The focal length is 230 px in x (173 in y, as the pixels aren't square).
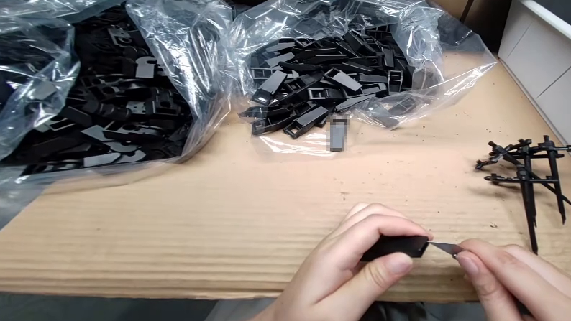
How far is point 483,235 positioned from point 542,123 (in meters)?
0.21

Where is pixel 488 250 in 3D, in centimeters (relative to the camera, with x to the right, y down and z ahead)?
(10.9, 7.0, 10.9)

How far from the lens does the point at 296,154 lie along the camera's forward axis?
25.4cm

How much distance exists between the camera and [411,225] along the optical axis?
0.13m

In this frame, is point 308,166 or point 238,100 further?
point 238,100

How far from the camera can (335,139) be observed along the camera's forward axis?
24.4cm

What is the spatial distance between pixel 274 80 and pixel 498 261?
0.29m

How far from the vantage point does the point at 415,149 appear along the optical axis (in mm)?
218

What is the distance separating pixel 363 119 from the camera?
0.26 meters

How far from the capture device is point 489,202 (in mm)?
171

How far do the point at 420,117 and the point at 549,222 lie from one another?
0.596 ft

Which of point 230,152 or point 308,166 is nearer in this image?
point 308,166

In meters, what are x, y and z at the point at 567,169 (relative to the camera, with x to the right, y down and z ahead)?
(0.287, 0.022, 0.159)

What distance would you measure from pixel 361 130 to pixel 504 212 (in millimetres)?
176

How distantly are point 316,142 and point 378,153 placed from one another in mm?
69

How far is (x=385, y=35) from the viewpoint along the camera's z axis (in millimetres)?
283

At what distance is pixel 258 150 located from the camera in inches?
10.58

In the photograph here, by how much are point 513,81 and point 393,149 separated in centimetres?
26.1

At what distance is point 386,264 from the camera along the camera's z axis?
0.13 m

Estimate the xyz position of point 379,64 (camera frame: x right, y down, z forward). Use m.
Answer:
(0.109, -0.160, 0.250)
